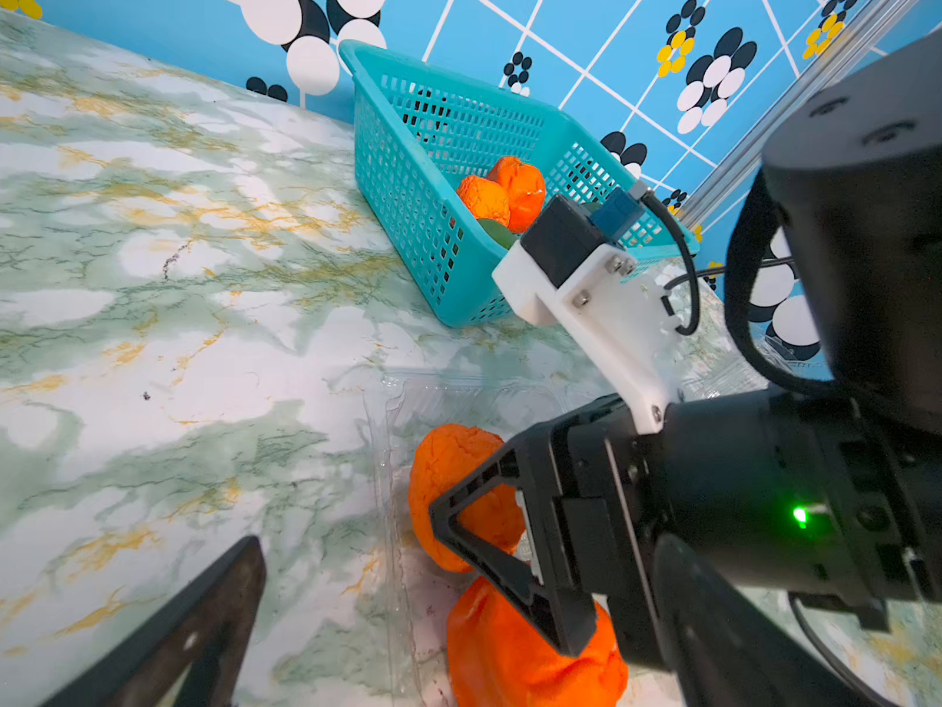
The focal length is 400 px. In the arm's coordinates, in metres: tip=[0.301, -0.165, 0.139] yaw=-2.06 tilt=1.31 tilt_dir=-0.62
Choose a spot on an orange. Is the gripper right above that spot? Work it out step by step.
Orange: at (457, 448)
Going straight down, the gripper lands at: (322, 657)
Gap right in the picture: about 0.040 m
Gap up in the picture: about 0.077 m
Picture right, in the arm's axes = (cos(yaw), sin(yaw)) = (cos(-2.06), sin(-2.06)) = (-0.470, -0.883)
Picture up, in the arm's axes = (-sin(yaw), cos(yaw)) = (0.883, -0.470)
Move = gap right * picture right + gap up * picture up = 0.040 * (-0.470, -0.883) + 0.077 * (0.883, -0.470) = (0.049, -0.072) m
New position = tip + move = (0.301, -0.165) + (0.049, -0.072) = (0.350, -0.237) m
Length of the move = sqrt(0.049^2 + (-0.072)^2) = 0.087 m
Lined up (within 0.02 m)? 0.087 >= 0.02, so no
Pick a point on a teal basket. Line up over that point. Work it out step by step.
Teal basket: at (437, 124)
Going straight down, the gripper lands at: (322, 657)
Gap right in the picture: about 0.008 m
Gap up in the picture: about 0.437 m
Picture right, in the arm's axes = (cos(yaw), sin(yaw)) = (cos(-2.06), sin(-2.06)) = (-0.470, -0.883)
Picture up, in the arm's axes = (-sin(yaw), cos(yaw)) = (0.883, -0.470)
Move = gap right * picture right + gap up * picture up = 0.008 * (-0.470, -0.883) + 0.437 * (0.883, -0.470) = (0.382, -0.212) m
New position = tip + move = (0.301, -0.165) + (0.382, -0.212) = (0.683, -0.377) m
Length of the move = sqrt(0.382^2 + (-0.212)^2) = 0.437 m
Lined up already (within 0.02 m)? 0.437 >= 0.02, so no
